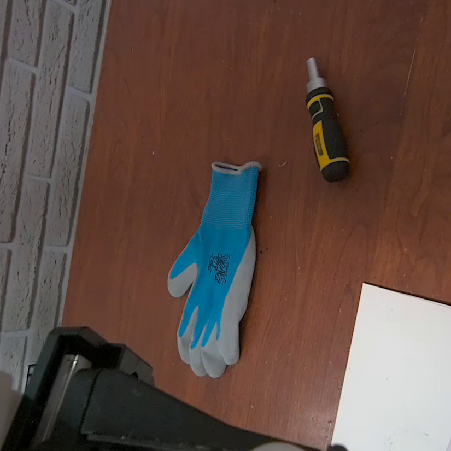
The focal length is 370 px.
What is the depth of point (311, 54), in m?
0.378
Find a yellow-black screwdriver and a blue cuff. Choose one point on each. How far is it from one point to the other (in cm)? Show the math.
Yellow-black screwdriver: at (329, 140), depth ≈ 33.0 cm
Blue cuff: at (234, 179), depth ≈ 41.6 cm
Gap across the image ≈ 9.6 cm
Depth gap = 41.6 - 33.0 = 8.6 cm
Distance = sqrt(gap across the image^2 + depth gap^2) = sqrt(9.6^2 + 8.6^2) = 12.9 cm
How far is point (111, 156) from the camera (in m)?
0.576
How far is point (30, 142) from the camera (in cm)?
61.7
